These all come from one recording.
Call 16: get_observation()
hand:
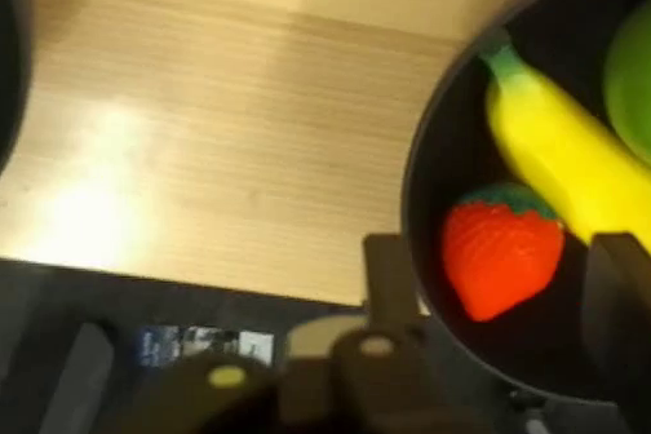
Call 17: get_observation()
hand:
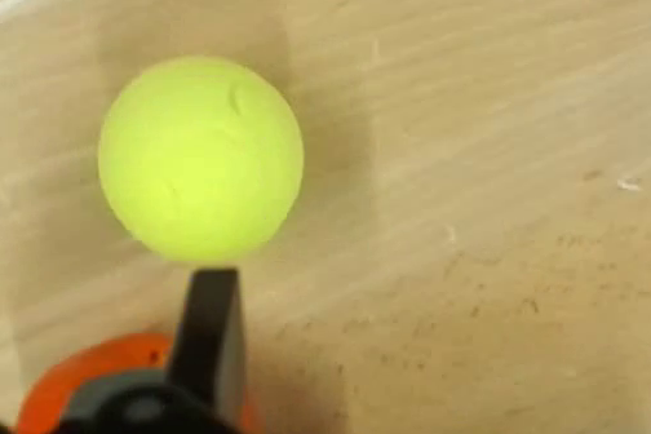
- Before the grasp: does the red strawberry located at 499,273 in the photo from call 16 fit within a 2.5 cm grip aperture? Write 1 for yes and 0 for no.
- 0
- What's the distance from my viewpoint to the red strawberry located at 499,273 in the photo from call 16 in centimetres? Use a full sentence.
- The camera sees the red strawberry located at 499,273 in the photo from call 16 at a depth of 33.8 cm.
